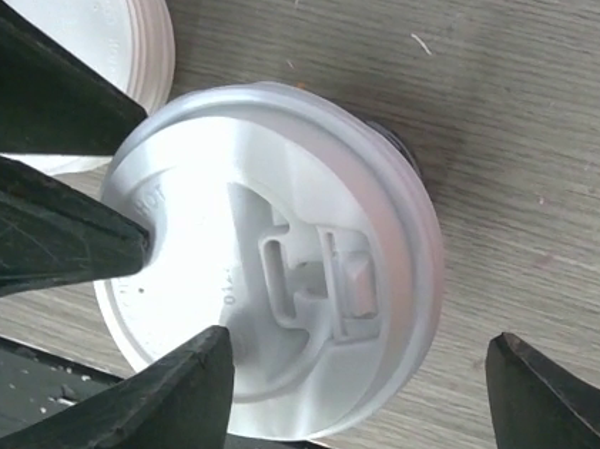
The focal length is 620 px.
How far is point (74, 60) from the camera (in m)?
0.150
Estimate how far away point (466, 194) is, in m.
0.229
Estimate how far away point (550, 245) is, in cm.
22.9
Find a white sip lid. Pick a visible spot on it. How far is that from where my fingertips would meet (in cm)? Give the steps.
Where the fingertips would meet: at (359, 344), depth ≈ 14.9 cm
White sip lid: at (275, 197), depth ≈ 12.9 cm
Forward = object depth − fingertip depth = 12.9 − 14.9 = -2.0 cm
Right of the fingertips ≈ -1.7 cm
Down from the fingertips ≈ -3.3 cm
Total distance = √(forward² + right² + down²) = √((-2.0)² + (-1.7)² + (-3.3)²) = 4.2 cm
